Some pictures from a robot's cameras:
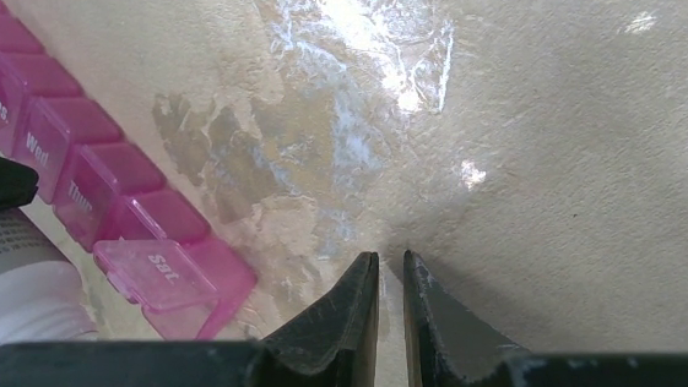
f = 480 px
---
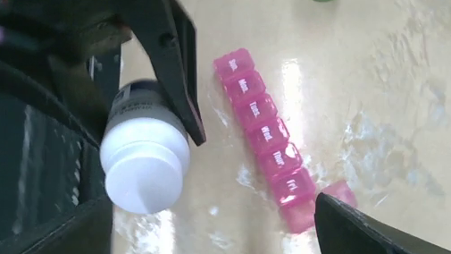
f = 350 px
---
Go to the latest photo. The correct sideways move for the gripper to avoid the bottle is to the right.
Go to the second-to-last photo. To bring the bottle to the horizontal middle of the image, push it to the right.
